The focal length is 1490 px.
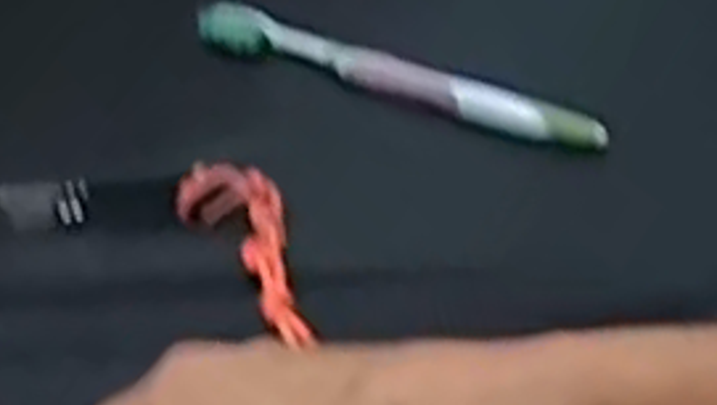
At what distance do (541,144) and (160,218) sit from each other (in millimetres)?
155

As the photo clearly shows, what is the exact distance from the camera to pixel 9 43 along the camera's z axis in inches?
43.09

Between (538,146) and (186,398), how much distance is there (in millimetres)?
277

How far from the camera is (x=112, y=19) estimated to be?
3.577ft

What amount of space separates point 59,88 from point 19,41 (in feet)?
0.151

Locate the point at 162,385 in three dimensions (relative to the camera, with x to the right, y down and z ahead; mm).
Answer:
(-49, 45, 369)

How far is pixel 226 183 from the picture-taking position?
576mm

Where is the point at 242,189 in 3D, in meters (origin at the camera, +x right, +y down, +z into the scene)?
(-0.045, -0.005, 0.573)

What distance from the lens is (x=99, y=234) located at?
57.8 cm

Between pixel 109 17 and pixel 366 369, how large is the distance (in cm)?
78.7

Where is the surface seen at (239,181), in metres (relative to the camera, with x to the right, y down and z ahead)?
(-0.046, -0.008, 0.575)

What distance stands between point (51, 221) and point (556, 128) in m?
0.203

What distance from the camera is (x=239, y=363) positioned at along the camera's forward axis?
0.358m

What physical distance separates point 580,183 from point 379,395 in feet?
0.949

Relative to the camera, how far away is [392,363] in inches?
13.49

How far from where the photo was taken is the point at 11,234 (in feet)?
1.910

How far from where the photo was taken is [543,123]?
59.3cm

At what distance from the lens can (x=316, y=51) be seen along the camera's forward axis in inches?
25.29
